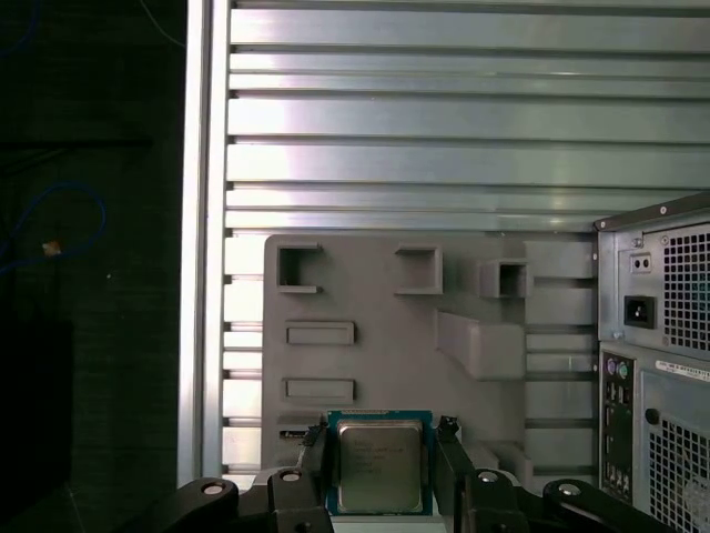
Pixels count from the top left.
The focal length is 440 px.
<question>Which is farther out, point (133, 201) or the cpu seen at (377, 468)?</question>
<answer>I think point (133, 201).</answer>
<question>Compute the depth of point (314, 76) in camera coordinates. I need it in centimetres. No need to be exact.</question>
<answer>38 cm, roughly.</answer>
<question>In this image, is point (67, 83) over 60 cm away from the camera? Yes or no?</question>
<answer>yes</answer>
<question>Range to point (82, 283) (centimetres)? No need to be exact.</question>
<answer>122 cm or so.</answer>
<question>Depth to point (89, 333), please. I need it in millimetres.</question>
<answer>Approximately 1213 mm.</answer>
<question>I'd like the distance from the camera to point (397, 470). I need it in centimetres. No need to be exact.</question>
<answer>About 14 cm from the camera.</answer>
